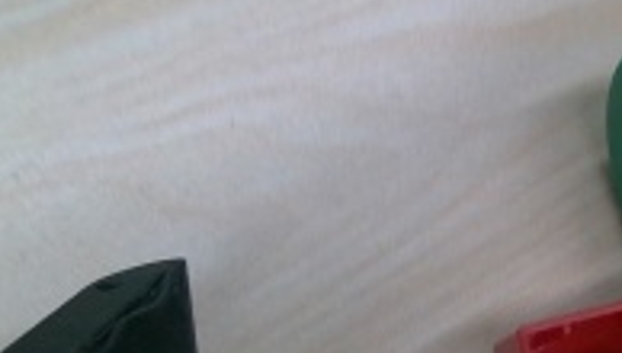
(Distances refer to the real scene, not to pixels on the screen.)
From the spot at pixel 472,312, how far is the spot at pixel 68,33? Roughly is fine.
9 cm.
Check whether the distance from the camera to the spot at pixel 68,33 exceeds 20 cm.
No.
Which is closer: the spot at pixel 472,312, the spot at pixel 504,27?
The spot at pixel 472,312.
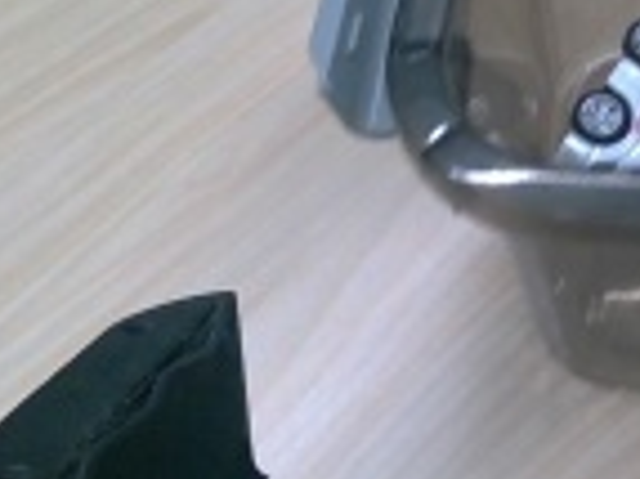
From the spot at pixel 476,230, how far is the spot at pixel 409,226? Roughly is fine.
2 cm.
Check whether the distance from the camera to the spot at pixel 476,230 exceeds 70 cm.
No.
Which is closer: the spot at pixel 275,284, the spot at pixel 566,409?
The spot at pixel 566,409.
